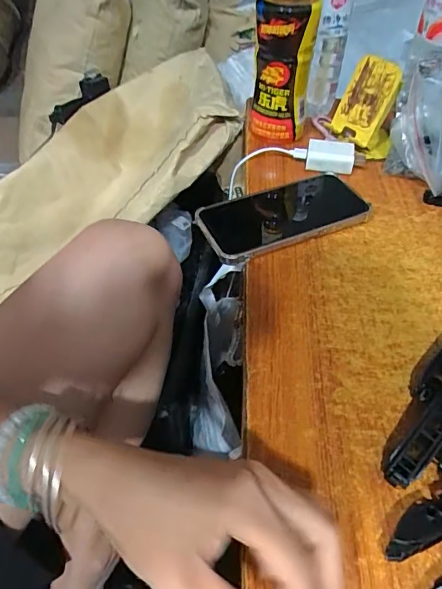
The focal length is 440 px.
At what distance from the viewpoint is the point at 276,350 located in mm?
343

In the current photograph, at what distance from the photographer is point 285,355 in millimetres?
338

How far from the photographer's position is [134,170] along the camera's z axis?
2.553 feet

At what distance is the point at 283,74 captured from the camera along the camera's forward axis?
1.593 feet

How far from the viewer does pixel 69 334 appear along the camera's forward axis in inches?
13.78

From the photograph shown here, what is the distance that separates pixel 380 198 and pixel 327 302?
0.555 feet

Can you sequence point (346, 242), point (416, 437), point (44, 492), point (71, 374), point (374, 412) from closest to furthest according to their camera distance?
point (44, 492) < point (416, 437) < point (374, 412) < point (71, 374) < point (346, 242)

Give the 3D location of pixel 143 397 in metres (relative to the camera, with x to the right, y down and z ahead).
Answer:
(-0.069, 0.092, 0.395)

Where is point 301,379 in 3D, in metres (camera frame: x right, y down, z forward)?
(0.060, 0.063, 0.324)

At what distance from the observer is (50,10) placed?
1.26m

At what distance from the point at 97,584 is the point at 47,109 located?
120.9 cm

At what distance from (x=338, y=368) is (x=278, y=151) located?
11.79 inches

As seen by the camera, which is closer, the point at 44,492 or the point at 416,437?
the point at 44,492

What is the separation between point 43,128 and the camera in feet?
4.08

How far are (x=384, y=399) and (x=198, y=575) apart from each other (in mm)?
184

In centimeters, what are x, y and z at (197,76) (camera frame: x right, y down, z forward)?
(-3.9, -37.2, 75.1)

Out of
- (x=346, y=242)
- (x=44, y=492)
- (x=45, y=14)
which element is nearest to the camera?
(x=44, y=492)

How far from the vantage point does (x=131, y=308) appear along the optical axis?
1.186ft

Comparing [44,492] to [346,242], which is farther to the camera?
[346,242]

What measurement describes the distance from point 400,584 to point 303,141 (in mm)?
495

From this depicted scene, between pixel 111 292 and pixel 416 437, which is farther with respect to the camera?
pixel 111 292

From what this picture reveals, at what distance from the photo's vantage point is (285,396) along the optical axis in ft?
1.03

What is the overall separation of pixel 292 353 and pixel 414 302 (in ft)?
0.40
